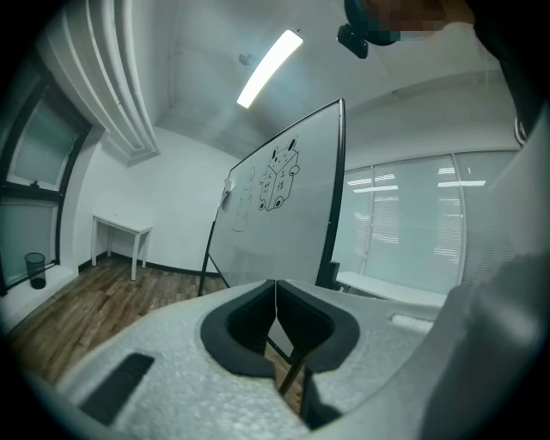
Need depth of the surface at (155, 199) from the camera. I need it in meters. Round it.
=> Looks like 1.80 meters.
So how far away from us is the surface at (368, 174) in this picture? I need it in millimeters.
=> It's roughly 1673 millimeters from the lens.
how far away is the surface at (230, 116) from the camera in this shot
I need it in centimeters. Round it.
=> The depth is 249 centimeters.
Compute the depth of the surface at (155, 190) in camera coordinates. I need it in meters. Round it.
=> It's about 1.79 meters away.
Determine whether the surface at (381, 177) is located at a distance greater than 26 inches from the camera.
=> Yes
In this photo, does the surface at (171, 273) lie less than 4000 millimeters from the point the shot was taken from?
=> Yes
